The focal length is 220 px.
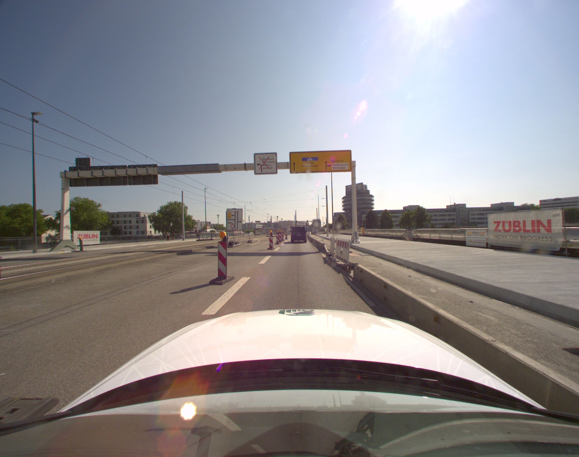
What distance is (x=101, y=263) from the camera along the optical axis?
921cm

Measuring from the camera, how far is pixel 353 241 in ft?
70.0

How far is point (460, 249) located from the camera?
11.5m

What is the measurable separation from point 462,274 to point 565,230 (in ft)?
161

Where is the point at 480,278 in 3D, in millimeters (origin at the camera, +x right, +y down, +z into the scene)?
(4755, 1298, 5516)

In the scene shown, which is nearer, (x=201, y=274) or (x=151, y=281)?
(x=151, y=281)

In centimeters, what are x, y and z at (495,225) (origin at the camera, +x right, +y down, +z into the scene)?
(1086, -12, 1164)

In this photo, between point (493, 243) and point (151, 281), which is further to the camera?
point (493, 243)

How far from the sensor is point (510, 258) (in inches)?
321

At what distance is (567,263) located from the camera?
6.77 m

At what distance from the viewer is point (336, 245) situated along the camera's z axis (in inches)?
406

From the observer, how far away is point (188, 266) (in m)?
8.91

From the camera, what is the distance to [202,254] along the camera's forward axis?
44.0 ft

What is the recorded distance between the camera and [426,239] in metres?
18.2

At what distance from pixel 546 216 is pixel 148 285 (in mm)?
15259

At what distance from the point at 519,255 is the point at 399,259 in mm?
4343

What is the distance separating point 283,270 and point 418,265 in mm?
5083

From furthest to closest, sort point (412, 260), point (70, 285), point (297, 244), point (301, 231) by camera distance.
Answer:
point (301, 231) → point (297, 244) → point (412, 260) → point (70, 285)

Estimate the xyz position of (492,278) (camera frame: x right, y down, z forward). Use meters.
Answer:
(5.00, 1.28, 5.45)

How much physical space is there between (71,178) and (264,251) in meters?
22.2

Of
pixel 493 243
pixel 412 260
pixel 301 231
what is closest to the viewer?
pixel 412 260

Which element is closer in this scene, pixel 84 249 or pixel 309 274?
pixel 309 274

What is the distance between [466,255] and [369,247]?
6.06m
